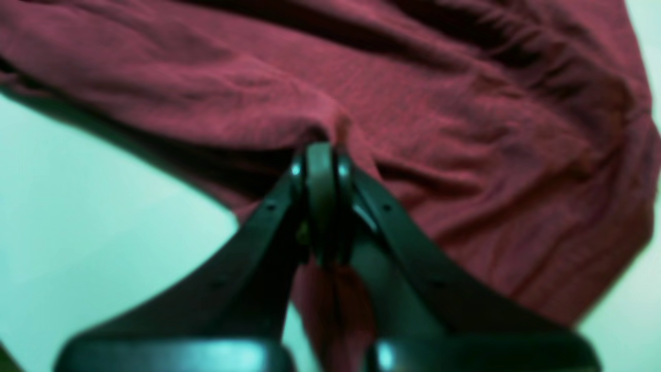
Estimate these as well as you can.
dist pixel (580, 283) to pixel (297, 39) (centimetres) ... 19.5
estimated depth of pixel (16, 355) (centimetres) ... 11.8
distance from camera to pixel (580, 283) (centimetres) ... 13.2
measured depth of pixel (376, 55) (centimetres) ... 16.5
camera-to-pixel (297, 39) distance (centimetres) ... 16.8
